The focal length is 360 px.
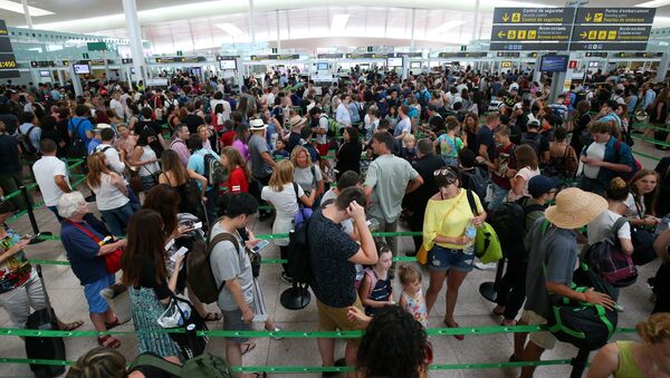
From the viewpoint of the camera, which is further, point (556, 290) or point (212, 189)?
point (212, 189)

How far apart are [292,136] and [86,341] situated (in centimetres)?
399

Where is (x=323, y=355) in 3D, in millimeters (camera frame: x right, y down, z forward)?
(-96, 1364, 2955)

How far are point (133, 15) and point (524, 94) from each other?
18318mm

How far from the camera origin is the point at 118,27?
139 ft

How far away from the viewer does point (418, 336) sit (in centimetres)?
166

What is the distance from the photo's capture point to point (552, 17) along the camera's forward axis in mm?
11273

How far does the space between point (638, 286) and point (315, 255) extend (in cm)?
447

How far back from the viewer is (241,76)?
60.1 ft

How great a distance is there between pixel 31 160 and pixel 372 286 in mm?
9200

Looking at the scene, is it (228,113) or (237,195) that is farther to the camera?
(228,113)

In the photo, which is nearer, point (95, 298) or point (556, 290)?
point (556, 290)

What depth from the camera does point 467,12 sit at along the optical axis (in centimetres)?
4559

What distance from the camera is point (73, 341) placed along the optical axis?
3740mm

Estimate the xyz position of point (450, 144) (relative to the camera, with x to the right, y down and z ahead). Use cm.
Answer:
(176, -68, 549)

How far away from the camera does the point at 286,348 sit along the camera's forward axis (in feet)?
11.6

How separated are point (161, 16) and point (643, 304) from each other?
47.8 meters

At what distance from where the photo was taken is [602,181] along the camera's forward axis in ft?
16.6

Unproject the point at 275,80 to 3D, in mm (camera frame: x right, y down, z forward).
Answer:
(-3289, -5964, 19844)

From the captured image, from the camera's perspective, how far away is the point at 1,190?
19.5ft

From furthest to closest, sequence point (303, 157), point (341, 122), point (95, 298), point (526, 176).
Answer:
1. point (341, 122)
2. point (303, 157)
3. point (526, 176)
4. point (95, 298)

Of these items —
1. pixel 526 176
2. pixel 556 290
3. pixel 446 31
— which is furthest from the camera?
pixel 446 31

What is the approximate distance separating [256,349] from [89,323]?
2.04 metres
